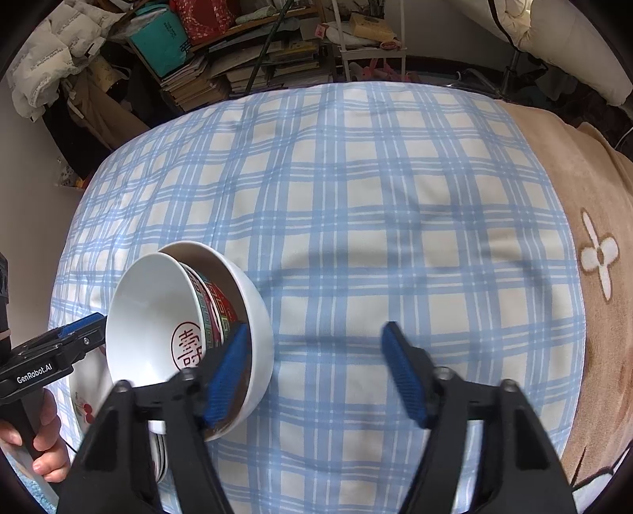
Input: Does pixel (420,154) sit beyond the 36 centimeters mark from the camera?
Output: No
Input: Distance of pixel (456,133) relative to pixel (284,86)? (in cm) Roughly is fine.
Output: 84 centimeters
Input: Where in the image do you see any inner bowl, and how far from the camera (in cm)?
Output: (154,312), 15 centimeters
